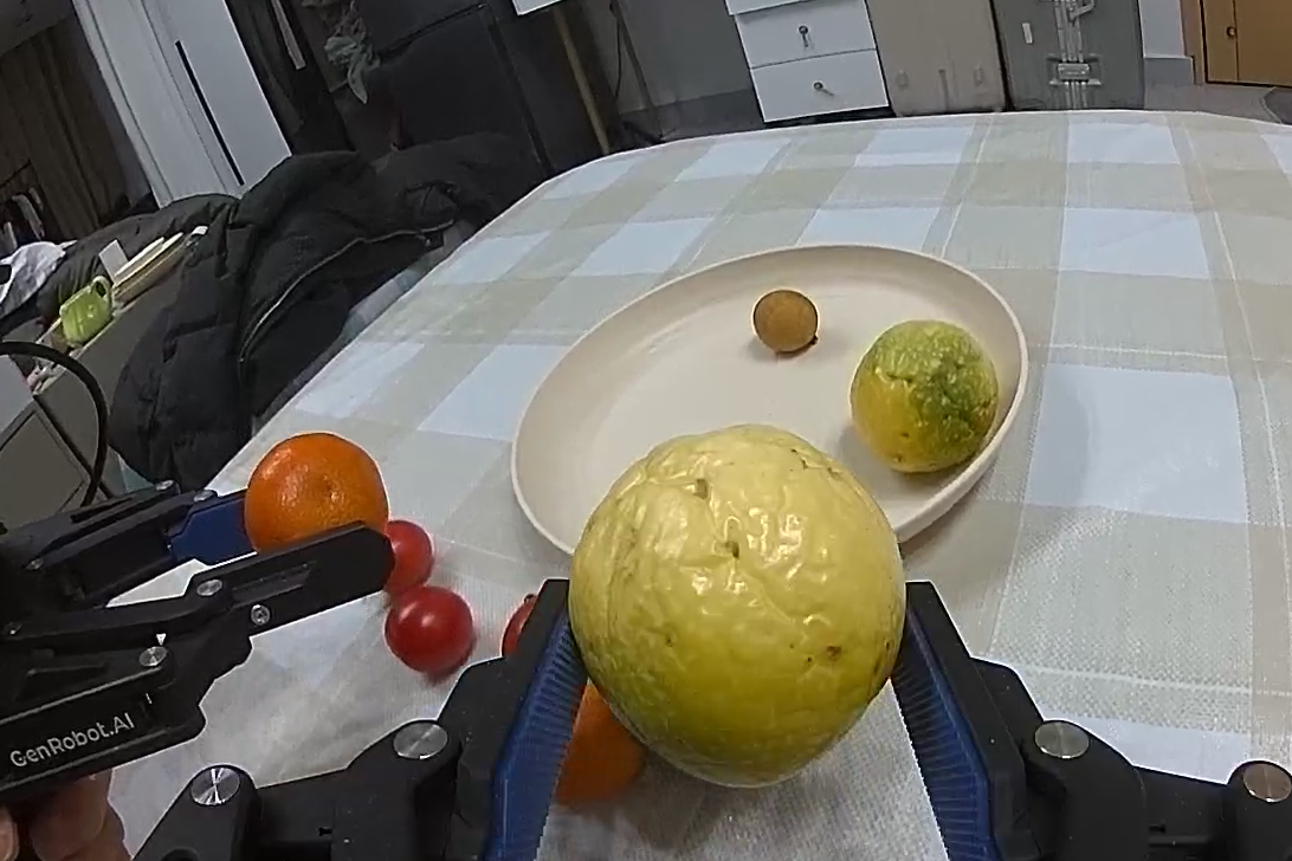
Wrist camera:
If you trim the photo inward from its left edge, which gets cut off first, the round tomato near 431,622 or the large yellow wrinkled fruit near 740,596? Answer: the round tomato
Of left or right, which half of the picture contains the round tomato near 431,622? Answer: left
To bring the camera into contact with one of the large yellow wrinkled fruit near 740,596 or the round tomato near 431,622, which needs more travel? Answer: the round tomato
